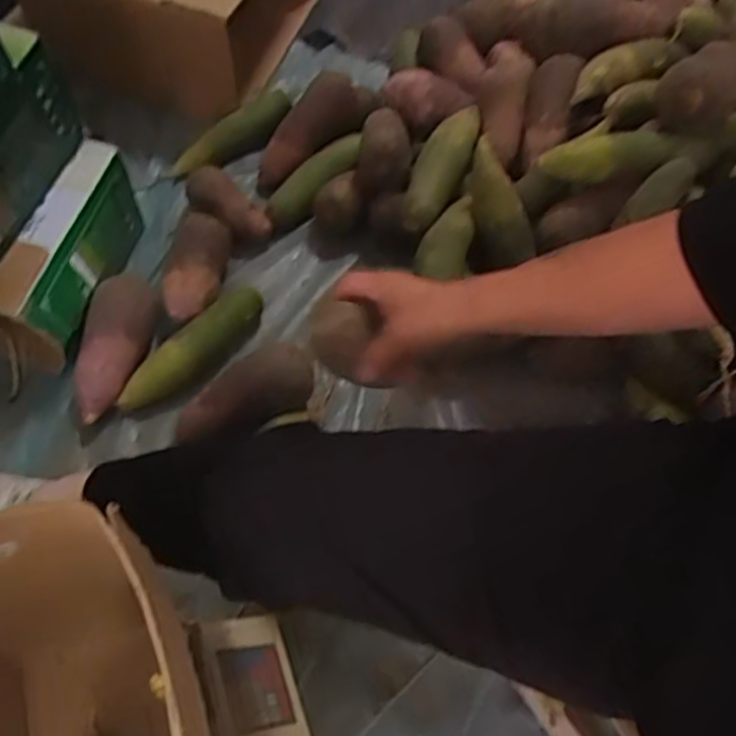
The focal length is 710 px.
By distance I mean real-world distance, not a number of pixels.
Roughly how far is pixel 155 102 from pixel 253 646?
35.35 inches

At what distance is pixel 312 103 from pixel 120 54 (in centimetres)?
29.7

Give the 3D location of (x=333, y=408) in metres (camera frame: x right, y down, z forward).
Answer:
(-0.044, 0.050, 0.854)

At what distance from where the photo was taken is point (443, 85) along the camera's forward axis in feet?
3.351

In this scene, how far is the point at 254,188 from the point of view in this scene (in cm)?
103.6

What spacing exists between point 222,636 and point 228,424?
0.772ft

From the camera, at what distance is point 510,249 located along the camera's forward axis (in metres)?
0.872

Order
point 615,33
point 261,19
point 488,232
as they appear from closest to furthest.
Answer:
point 488,232
point 615,33
point 261,19

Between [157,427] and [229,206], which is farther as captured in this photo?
[229,206]

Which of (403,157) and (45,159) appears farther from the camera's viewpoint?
(403,157)

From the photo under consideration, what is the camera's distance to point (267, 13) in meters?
1.125

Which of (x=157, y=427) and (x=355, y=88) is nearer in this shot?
(x=157, y=427)

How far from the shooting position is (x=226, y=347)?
2.911 feet

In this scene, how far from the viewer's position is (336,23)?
4.106 feet

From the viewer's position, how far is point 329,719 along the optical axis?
0.658 m

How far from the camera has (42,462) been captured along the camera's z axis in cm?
83.2

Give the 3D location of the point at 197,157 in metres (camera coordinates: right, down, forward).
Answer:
(-0.253, -0.305, 1.062)

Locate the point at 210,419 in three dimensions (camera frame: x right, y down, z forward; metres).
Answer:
(-0.177, 0.058, 0.778)

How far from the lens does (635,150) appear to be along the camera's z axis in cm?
85.7

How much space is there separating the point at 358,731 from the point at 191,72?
98.5 centimetres

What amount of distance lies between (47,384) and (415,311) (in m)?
0.533

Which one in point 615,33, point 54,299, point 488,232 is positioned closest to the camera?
point 54,299

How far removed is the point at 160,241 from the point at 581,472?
0.713 metres
